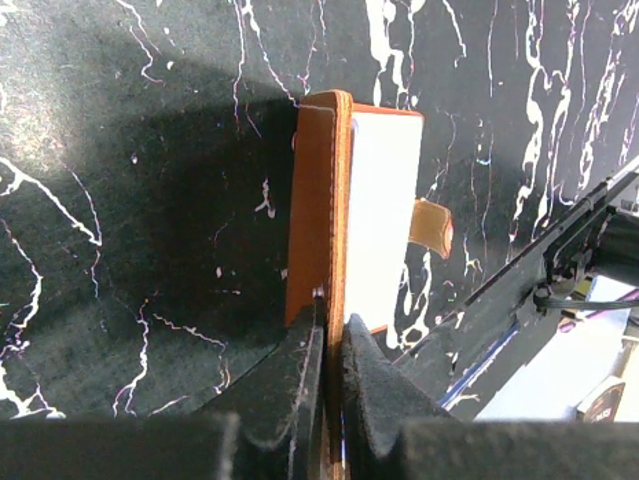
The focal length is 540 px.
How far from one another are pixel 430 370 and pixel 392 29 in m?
0.216

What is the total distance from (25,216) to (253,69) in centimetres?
8.3

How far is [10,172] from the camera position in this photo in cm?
13.7

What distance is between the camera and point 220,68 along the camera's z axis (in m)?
0.171

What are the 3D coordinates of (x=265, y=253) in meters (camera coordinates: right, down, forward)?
(-0.020, 0.005, 0.209)

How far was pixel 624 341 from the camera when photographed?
78.0 centimetres

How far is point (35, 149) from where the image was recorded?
14.0 centimetres

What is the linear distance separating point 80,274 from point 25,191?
0.029m

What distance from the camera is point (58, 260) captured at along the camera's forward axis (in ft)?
0.501

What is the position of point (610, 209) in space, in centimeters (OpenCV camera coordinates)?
(26.8, -2.8, 48.4)

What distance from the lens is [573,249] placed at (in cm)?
45.7

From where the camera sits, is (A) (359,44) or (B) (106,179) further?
(A) (359,44)

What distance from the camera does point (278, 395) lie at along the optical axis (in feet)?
0.285

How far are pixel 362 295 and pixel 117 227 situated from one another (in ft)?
0.347

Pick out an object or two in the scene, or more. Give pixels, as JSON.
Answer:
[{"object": "card holder", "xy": [316, 193]}]

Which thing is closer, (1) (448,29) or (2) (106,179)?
(2) (106,179)

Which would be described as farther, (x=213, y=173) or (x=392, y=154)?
(x=392, y=154)

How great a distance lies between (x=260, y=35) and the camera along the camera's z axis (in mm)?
177
